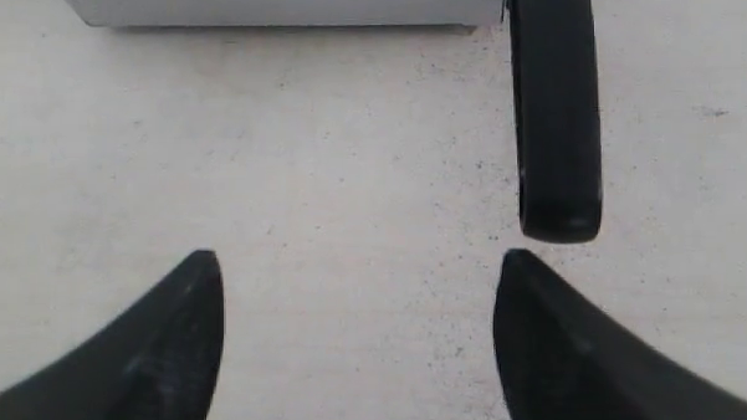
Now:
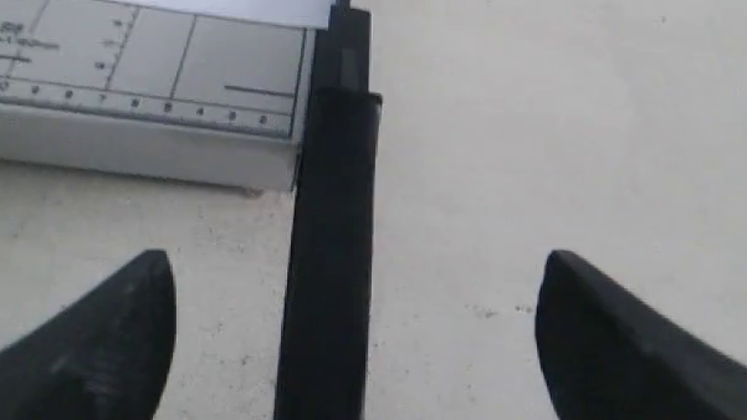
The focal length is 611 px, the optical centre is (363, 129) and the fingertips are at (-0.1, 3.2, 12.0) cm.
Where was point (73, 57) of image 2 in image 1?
out of view
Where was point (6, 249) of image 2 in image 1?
[276, 97]
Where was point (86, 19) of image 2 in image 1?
out of view
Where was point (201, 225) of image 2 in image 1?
[424, 62]
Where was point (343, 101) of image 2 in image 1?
out of view
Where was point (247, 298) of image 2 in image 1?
[474, 117]
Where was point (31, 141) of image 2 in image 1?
[280, 3]
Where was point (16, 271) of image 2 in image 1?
[286, 113]
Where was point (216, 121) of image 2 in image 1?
out of view
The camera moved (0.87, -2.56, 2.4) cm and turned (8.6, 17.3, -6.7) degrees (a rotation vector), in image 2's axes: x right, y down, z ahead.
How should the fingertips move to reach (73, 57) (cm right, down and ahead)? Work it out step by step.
Match in image 1: out of view, so can't triangulate
Depth by eye ~ 20.3 cm
Right of the camera = (x - centre x) * depth / focal length = (73 - 363) * 20.3 / 611 = -9.6 cm
Down from the camera = (y - centre y) * depth / focal length = (57 - 129) * 20.3 / 611 = -2.4 cm
Offset = (right, down, depth) - fingertips = (-9.6, -2.4, 20.3) - (-0.1, 3.2, 12.0) = (-9.5, -5.6, 8.3) cm
Is that point where the fingertips would close? no
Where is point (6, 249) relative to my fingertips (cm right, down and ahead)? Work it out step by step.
Match in image 1: (276, 97)
Lens distortion: small
Without the rotation = (276, 97) rotated by (-8.6, -17.3, 6.7) degrees = (72, 168)
Shift in y = 168 - 249 = -81 px
Pixels from centre = 168 - 129 = 39 px
Depth = (focal length * move down - pixels from centre * move ahead) / shift = (611 * (-2.56) - 39 * 2.4) / (-81) = (-1564.16 - 93.6) / (-81) = -1657.76 / (-81) = 20.5 cm
Right of the camera = (x - centre x) * depth / focal length = (6 - 363) * 20.5 / 611 = -12.0 cm
Down from the camera = (y - centre y) * depth / focal length = (249 - 129) * 20.5 / 611 = 4.0 cm
Offset = (right, down, depth) - fingertips = (-12.0, 4.0, 20.5) - (-0.1, 3.2, 12.0) = (-11.9, 0.8, 8.5) cm
Is that point where the fingertips would close? no
